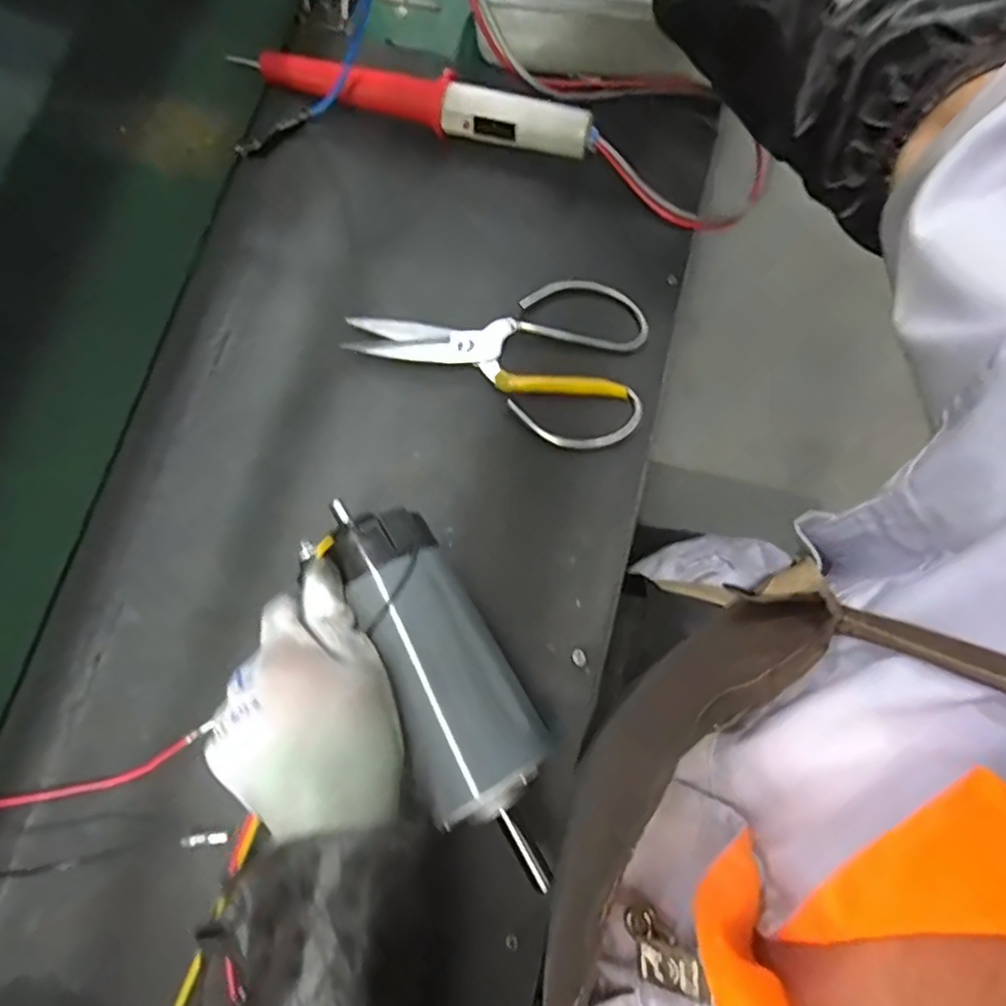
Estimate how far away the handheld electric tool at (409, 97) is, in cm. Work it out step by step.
Opposite edges: (228, 55), (587, 154)
True size across the line of sight ≈ 27.0 cm
Size in pixels = √((587 - 228)² + (154 - 55)²) = 372 px
Focal length ≈ 640 px
Depth = focal length × true size / size in pixels = 640 × 27.0 / 372 = 46.5 cm
